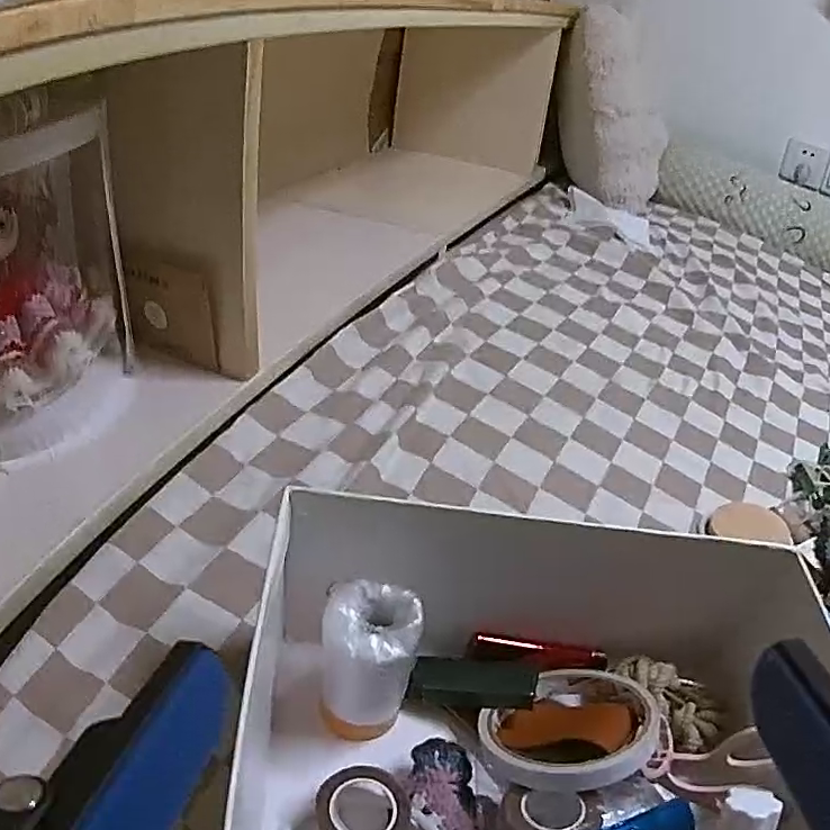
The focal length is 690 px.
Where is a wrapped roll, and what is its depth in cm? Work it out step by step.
Position in the image: (370, 656)
Endpoints: (320, 649), (412, 671)
Size in pixels = sqrt((412 - 320)^2 + (671 - 649)^2) = 95 px
True size: about 4.1 cm
Depth = focal length * true size / size in pixels = 690 * 4.1 / 95 = 29.8 cm
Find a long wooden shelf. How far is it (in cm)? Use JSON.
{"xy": [289, 26], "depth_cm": 35.7}
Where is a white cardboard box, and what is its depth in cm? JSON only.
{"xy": [548, 526], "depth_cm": 31.5}
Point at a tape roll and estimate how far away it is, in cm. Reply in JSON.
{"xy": [570, 729], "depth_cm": 31.5}
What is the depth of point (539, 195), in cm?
101.5
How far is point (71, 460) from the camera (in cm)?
39.6
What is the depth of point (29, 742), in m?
0.269
